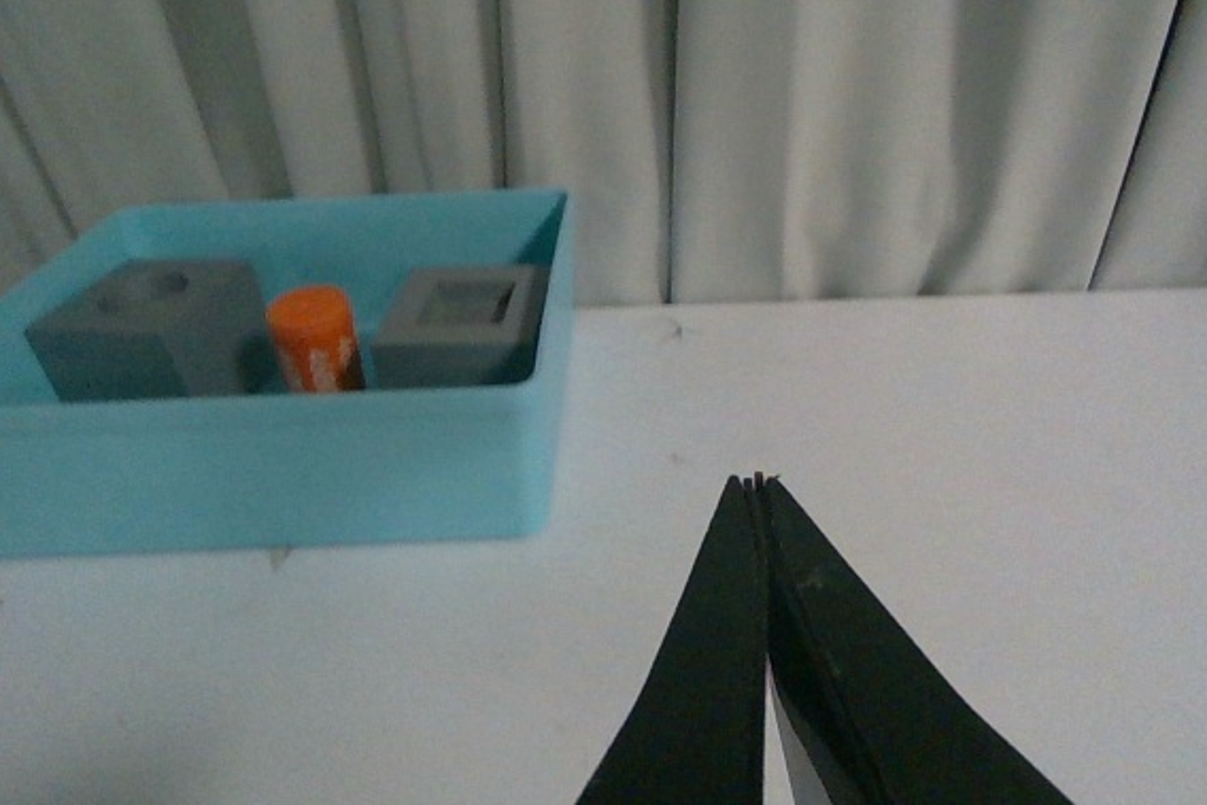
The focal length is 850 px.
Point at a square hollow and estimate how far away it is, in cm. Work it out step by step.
Pixel: (460, 328)
Endpoints: (380, 329), (538, 324)
Size in pixels = √((538 - 380)² + (329 - 324)²) = 158 px
Actual size ≈ 8.7 cm
Depth = focal length · actual size / size in pixels = 850 · 8.7 / 158 = 46.8 cm
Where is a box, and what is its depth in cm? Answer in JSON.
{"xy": [171, 495], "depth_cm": 41.7}
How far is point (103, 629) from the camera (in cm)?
40.2
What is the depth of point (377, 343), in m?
0.456
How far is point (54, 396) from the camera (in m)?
0.502
